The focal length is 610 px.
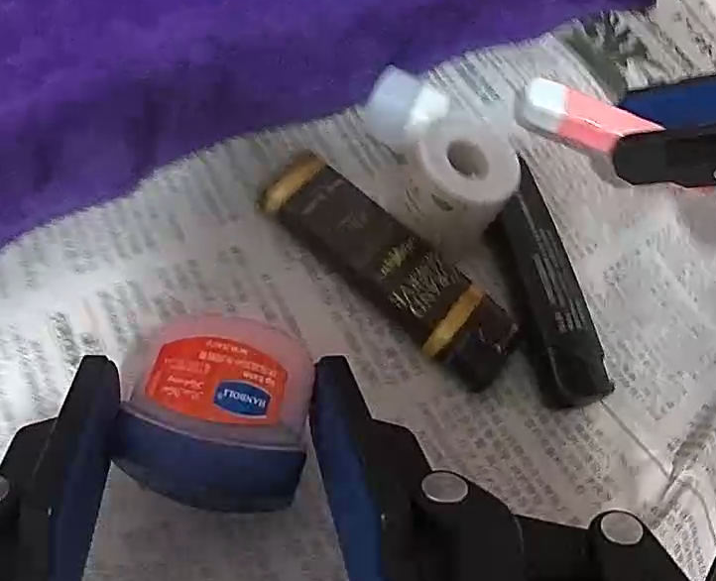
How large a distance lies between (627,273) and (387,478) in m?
0.136

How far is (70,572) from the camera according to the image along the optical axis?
7.0 cm

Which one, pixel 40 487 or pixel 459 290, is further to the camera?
pixel 459 290

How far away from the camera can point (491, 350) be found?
0.150 metres

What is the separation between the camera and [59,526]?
68 mm

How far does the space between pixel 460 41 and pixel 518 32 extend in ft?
0.122

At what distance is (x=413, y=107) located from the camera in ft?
0.543

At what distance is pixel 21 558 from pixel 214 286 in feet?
0.307

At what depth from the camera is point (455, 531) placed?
74 mm

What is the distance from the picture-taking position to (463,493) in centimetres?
8.2

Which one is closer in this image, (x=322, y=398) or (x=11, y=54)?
(x=322, y=398)

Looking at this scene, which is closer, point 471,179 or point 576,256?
point 471,179

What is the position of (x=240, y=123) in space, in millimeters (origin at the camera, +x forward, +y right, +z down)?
(160, -32, -46)

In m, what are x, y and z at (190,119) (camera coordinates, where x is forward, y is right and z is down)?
(0.147, -0.042, -0.044)

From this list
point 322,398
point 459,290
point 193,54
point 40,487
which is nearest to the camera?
point 40,487

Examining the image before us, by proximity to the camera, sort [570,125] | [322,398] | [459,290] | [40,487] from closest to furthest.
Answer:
[40,487] → [322,398] → [459,290] → [570,125]

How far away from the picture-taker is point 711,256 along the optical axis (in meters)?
0.203

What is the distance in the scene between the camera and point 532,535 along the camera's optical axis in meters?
0.080

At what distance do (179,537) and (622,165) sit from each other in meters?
0.164

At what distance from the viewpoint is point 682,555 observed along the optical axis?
0.463ft

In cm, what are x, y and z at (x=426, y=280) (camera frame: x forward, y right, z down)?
(15.4, 1.8, -0.2)

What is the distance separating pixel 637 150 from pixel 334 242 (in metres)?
0.103

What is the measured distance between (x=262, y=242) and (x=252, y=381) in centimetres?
5.9
